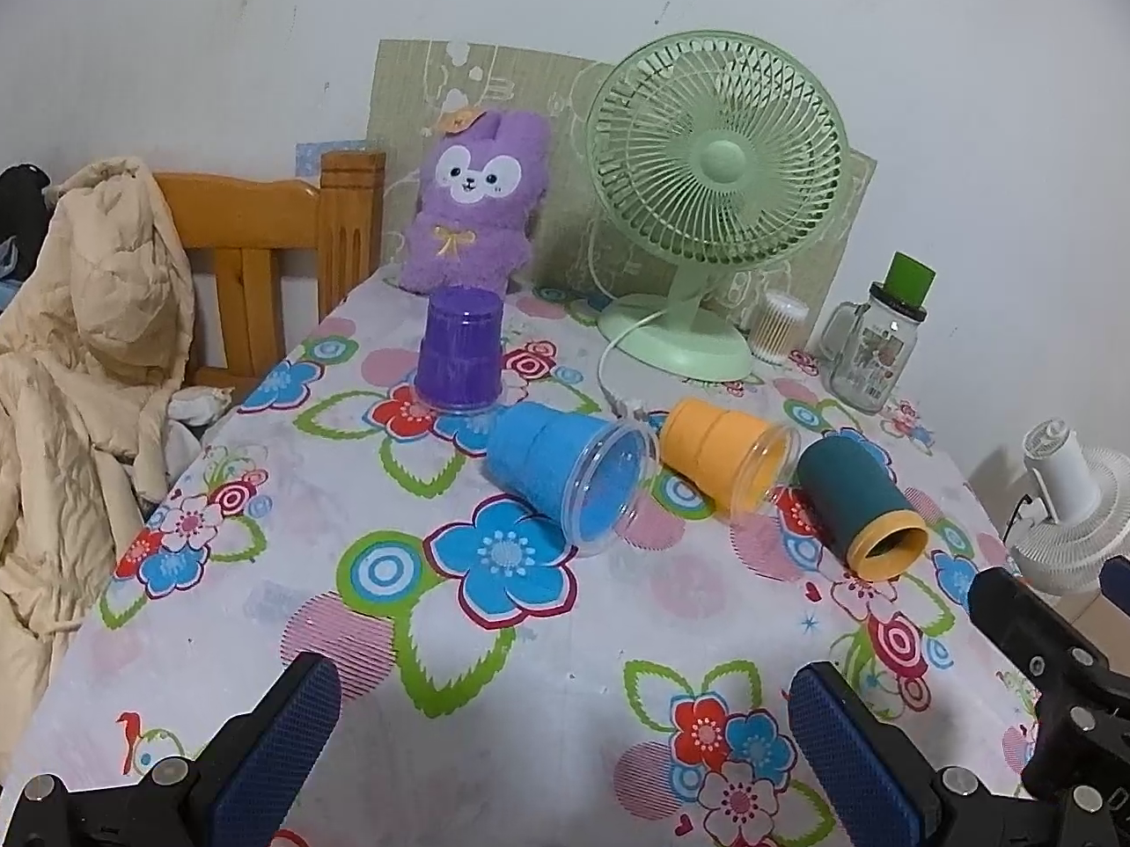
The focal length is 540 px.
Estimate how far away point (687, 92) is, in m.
0.317
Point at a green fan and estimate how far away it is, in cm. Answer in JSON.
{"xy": [718, 148], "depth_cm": 33.0}
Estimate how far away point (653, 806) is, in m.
0.206
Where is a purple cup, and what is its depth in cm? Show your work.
Pixel: (458, 354)
Edge pixels: (420, 348), (501, 350)
Apparent size = √((501 - 420)² + (350 - 348)²) = 81 px
Physical size ≈ 5.8 cm
Distance from the camera = focal length × physical size / apparent size = 540 × 5.8 / 81 = 38.7 cm
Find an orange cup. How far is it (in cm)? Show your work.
Pixel: (728, 454)
Edge pixels: (696, 485), (746, 413)
Apparent size = √((746 - 696)² + (485 - 413)²) = 88 px
Physical size ≈ 5.8 cm
Distance from the camera = focal length × physical size / apparent size = 540 × 5.8 / 88 = 35.6 cm
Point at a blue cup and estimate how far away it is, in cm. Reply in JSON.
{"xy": [571, 465], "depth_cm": 27.1}
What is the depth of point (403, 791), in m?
0.192
